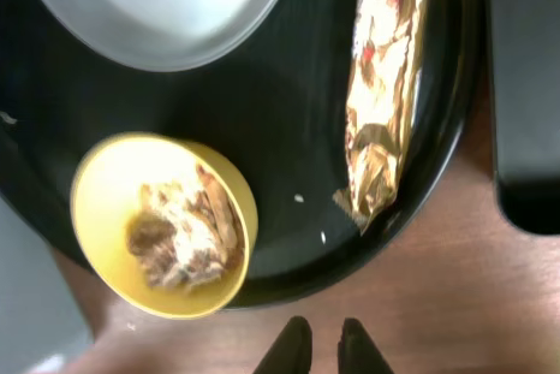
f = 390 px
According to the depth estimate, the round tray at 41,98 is 281 millimeters from the camera.
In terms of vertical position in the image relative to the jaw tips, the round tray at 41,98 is further up.
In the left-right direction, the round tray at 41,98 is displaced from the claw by 206 millimeters left.
